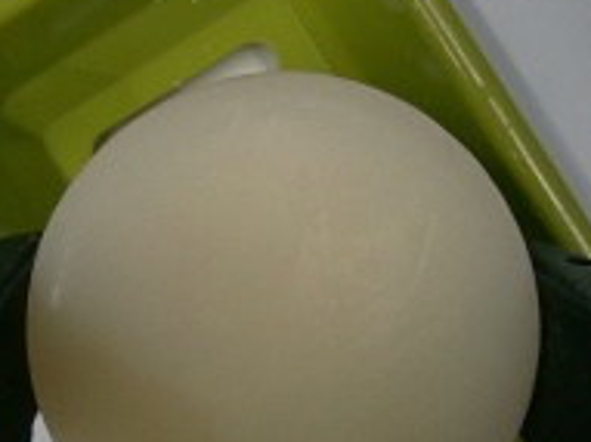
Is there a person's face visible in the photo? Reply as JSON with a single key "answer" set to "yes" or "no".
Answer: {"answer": "no"}
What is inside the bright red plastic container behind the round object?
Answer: The container is green, not red.
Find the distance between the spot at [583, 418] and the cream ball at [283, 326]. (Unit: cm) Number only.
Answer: 3.6
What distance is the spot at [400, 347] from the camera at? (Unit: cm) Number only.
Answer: 7.7
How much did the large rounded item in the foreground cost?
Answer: Can't tell its price from a photo.
